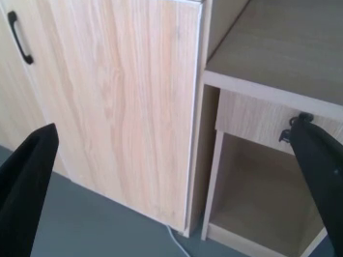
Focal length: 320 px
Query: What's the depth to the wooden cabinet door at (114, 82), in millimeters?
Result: 626
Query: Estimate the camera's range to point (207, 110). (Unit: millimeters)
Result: 618
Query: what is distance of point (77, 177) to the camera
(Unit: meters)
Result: 0.979
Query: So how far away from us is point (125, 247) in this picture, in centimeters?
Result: 95.9
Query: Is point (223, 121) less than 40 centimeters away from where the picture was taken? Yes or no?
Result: No.
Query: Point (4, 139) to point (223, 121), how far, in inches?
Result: 31.8
